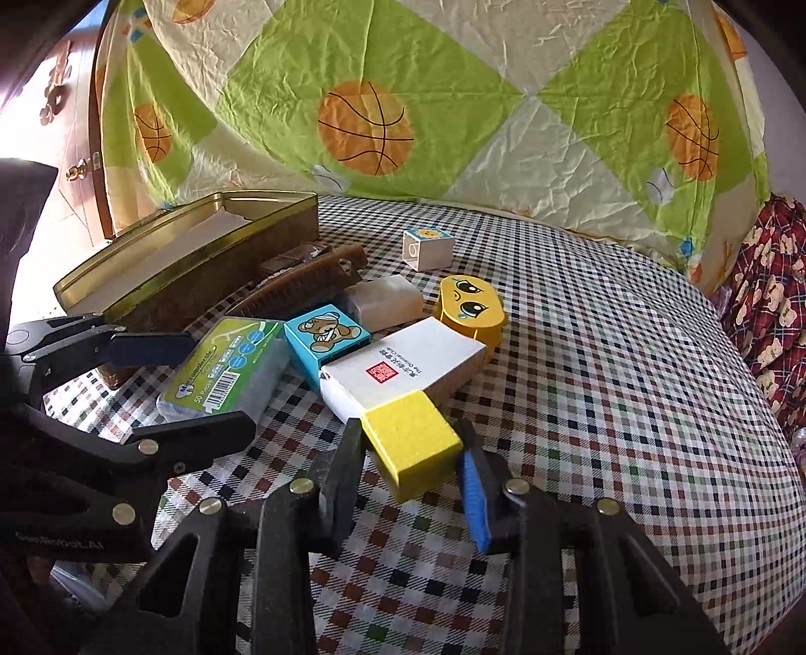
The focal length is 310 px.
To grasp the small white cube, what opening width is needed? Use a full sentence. Width-wise, the small white cube comes in at 4.9 centimeters.
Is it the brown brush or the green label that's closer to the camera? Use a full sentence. Checking the brown brush against the green label, the one with less depth is the green label.
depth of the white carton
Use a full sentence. The distance from the camera to the white carton is 14.2 centimeters.
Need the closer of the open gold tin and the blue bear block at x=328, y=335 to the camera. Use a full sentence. In the comparison between the open gold tin and the blue bear block at x=328, y=335, the closer to the camera is the blue bear block.
